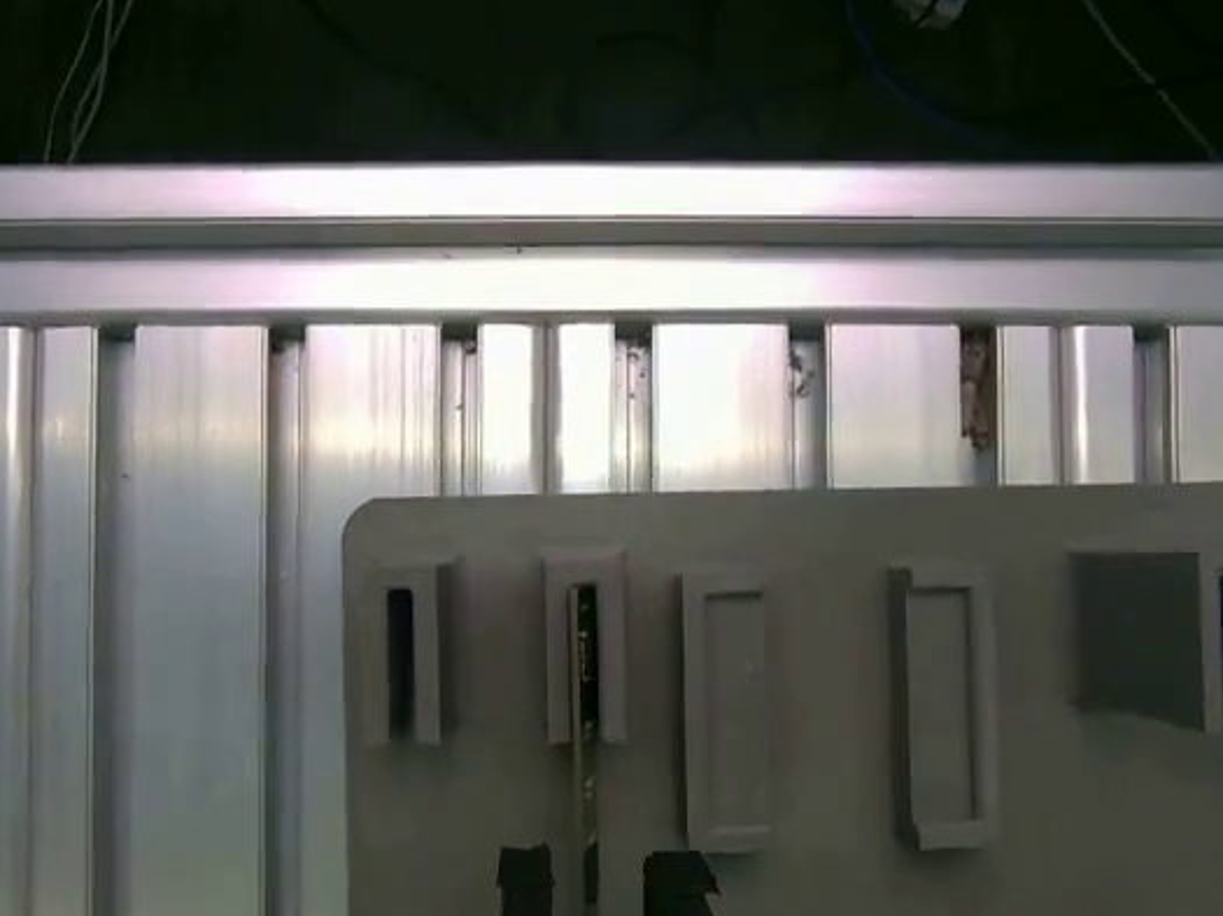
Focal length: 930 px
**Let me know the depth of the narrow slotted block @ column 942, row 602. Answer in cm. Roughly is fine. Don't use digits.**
Nineteen centimetres

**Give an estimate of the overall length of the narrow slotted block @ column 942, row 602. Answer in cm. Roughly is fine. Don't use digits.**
Six centimetres

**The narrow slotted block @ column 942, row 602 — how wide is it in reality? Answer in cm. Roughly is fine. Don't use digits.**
Two centimetres

